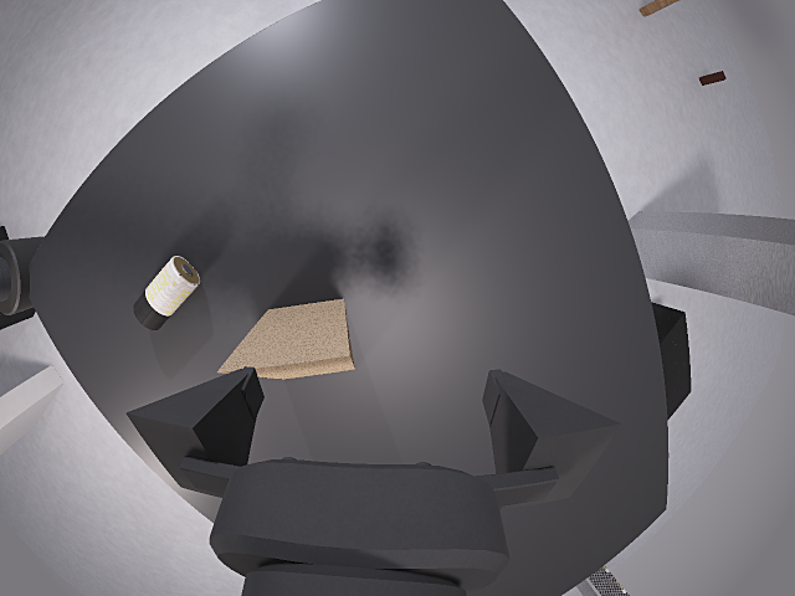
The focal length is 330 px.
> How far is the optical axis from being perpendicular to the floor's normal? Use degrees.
75 degrees
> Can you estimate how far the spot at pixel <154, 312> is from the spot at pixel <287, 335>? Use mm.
137 millimeters
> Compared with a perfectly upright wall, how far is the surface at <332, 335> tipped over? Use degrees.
0 degrees
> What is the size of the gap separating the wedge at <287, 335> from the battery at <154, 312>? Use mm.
63 millimeters
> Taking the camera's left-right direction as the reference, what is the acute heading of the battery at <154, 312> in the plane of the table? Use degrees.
38 degrees
